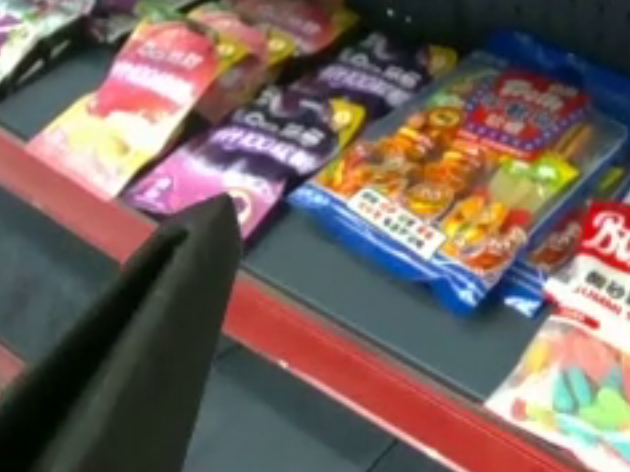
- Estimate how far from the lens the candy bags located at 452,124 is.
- 62.7 cm
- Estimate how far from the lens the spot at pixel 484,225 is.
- 55.2 cm
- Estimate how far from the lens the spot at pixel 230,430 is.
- 101.7 cm
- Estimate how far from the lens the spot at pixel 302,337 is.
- 57.6 cm
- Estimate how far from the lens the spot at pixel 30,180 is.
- 76.3 cm
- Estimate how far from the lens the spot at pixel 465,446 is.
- 50.2 cm
